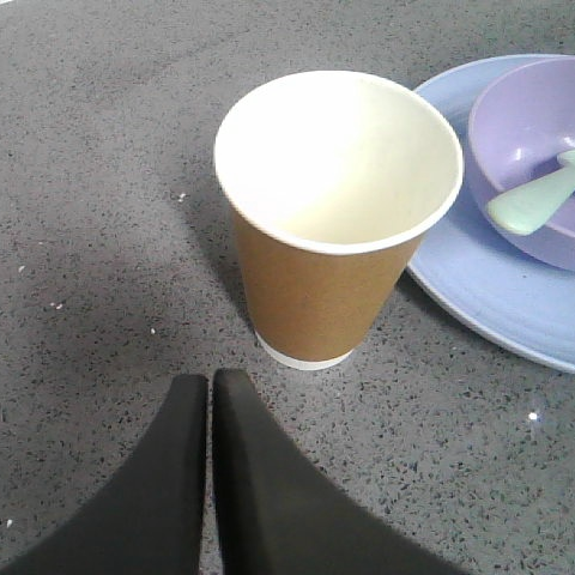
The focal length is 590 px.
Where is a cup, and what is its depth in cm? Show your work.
Position in the image: (337, 162)
Opposite edges: (246, 299), (390, 81)
Size in the image = √((390 − 246)² + (299 − 81)²) = 261 px
Real size ≈ 11.0 cm
Depth = focal length × real size ÷ size in the image = 590 × 11.0 ÷ 261 = 24.9 cm
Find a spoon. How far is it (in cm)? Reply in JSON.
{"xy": [524, 209], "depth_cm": 25.6}
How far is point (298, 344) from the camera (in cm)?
27.6
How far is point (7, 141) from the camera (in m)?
0.416
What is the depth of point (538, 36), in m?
0.432
